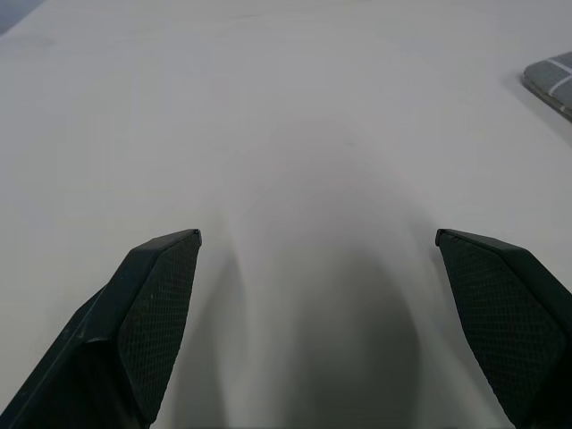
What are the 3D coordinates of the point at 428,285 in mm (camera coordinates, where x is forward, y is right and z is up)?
(112, 46, -22)

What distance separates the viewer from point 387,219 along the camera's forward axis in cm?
13.1

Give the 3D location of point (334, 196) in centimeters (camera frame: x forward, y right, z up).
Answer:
(14.1, 2.0, 0.8)

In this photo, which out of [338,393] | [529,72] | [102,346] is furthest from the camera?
[529,72]

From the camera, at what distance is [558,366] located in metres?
0.060

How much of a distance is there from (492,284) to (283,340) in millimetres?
59

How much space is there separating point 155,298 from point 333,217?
3.16 inches

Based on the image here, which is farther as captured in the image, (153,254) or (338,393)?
(338,393)

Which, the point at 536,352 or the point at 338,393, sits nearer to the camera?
the point at 536,352

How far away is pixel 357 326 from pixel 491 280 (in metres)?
0.043

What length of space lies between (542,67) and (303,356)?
0.620 feet

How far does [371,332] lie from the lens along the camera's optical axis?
10.5 cm

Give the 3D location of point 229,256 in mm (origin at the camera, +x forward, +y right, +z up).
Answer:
(127, -20, -15)

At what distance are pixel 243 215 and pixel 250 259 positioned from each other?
0.068 feet

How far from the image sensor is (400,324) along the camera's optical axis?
105mm

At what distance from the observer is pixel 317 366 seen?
0.328 ft

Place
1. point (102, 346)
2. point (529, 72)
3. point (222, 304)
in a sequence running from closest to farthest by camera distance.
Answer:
point (102, 346) → point (222, 304) → point (529, 72)

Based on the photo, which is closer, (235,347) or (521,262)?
(521,262)

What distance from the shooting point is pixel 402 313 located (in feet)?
0.352

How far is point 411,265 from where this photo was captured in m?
0.118

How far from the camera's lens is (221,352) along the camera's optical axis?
0.345 ft

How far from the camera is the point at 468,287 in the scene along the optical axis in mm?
85
